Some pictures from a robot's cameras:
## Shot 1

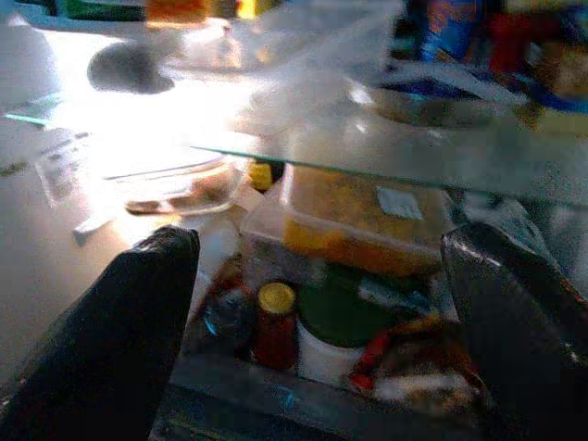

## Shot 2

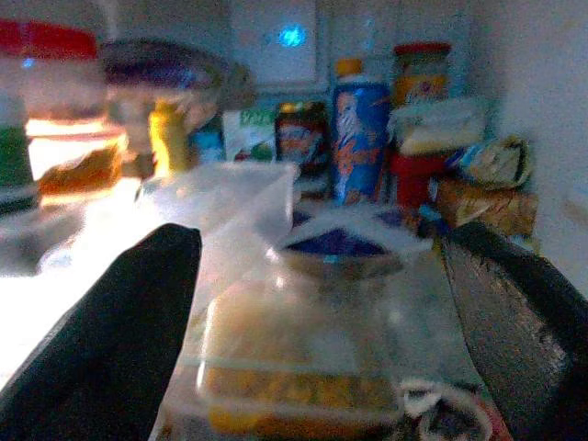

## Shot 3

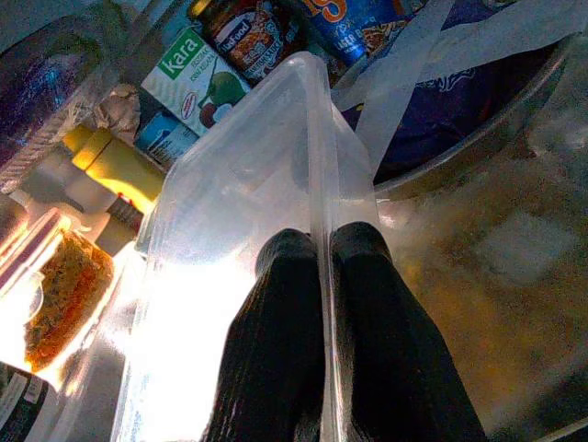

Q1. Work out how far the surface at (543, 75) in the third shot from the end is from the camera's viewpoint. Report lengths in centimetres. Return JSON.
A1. {"value_cm": 30.5}

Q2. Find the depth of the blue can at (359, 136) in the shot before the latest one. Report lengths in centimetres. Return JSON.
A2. {"value_cm": 39.5}

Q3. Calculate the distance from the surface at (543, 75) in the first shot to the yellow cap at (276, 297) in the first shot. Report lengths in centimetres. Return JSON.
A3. {"value_cm": 30.1}

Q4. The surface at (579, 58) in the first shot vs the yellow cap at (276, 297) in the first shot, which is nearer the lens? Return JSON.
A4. {"value": "surface at (579, 58) in the first shot"}

